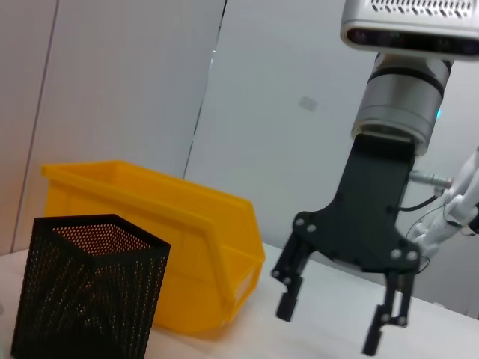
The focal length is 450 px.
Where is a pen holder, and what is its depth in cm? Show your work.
Pixel: (89, 292)
Edge pixels: (23, 279), (156, 303)
Apparent span = √((156 - 23)² + (303 - 279)²) = 135 px
Real span ≈ 9.6 cm
Distance from the camera = focal length · real span / apparent span = 450 · 9.6 / 135 = 32.0 cm
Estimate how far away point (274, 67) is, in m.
0.831
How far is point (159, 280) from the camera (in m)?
0.348
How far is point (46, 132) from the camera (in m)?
0.520
